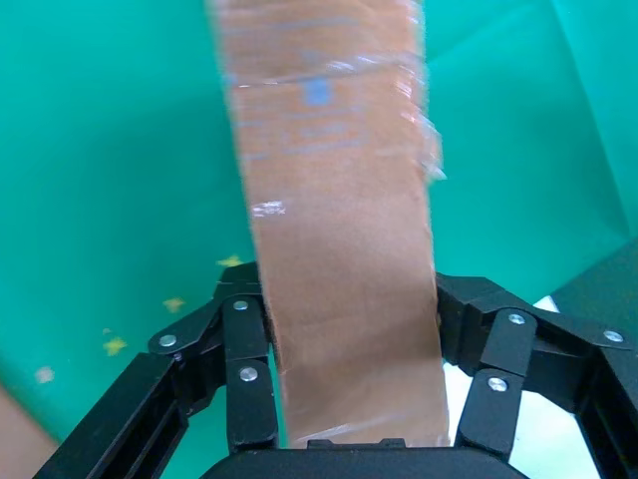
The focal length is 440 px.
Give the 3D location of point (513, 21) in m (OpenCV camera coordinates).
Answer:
(0.163, -0.183, 0.370)

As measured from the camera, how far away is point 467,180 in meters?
0.397

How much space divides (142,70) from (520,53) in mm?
311

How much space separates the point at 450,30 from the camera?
0.358 metres

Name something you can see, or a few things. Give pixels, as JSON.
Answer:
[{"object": "cardboard box", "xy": [337, 231]}]

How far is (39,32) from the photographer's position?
282 millimetres

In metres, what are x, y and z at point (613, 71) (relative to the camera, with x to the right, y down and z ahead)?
(0.270, -0.154, 0.407)

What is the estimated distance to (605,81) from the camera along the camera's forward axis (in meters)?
0.408

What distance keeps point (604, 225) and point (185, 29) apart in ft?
1.423

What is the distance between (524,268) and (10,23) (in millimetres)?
469

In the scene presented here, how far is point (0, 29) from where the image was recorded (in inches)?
10.88

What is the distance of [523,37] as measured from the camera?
0.376 metres

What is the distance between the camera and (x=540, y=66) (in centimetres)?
38.7

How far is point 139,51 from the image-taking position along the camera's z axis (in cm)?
30.0
